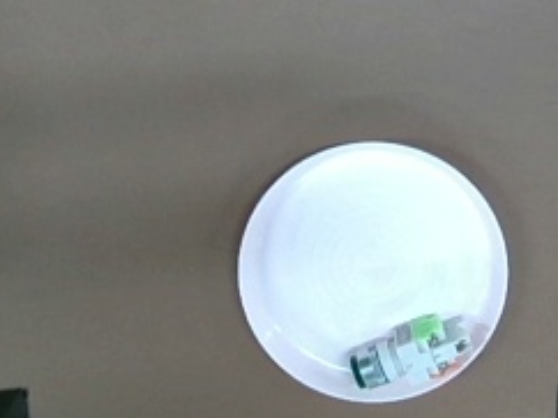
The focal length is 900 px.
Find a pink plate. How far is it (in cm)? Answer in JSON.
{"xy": [335, 262], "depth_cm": 62.1}
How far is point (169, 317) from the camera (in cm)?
63.2
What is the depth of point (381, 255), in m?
0.621
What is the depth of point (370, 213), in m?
0.617
